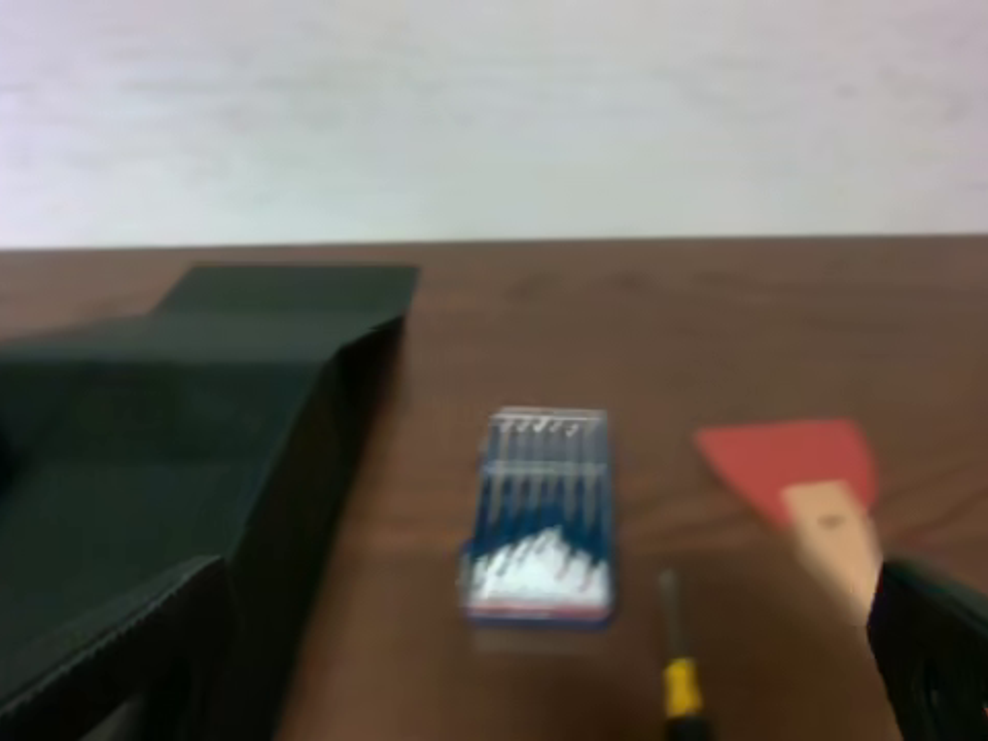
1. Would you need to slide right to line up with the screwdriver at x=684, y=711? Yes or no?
Yes
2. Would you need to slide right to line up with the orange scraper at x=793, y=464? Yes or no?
Yes
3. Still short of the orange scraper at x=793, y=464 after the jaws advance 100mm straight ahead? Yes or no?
Yes
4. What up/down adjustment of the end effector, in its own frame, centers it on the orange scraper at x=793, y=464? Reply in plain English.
The gripper's vertical error to the orange scraper at x=793, y=464, expressed in its own frame, is 0.133m down.
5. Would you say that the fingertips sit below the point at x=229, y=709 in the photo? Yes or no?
No.
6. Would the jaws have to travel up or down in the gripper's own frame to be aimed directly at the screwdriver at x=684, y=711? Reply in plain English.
To aim directly at the screwdriver at x=684, y=711, the end effector must shift, in its own frame, down.
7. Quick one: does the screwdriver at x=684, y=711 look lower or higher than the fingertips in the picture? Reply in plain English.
The screwdriver at x=684, y=711 is lower in the picture.
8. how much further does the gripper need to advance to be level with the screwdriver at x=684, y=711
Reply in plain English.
Counting only the direction the gripper points, the screwdriver at x=684, y=711 is ahead of the jaw tips by 0.115m.
